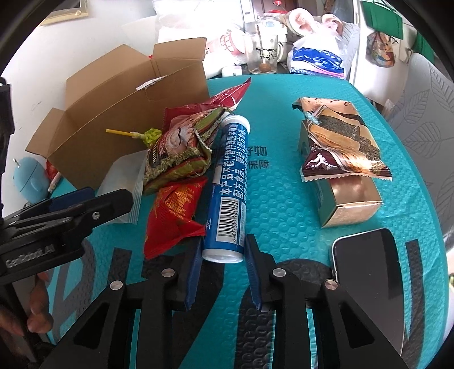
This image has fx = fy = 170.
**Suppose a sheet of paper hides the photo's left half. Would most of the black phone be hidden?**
No.

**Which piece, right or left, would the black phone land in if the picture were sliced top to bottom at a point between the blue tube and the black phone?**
Right.

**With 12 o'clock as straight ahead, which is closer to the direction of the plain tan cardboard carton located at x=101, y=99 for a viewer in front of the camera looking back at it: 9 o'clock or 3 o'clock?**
3 o'clock.

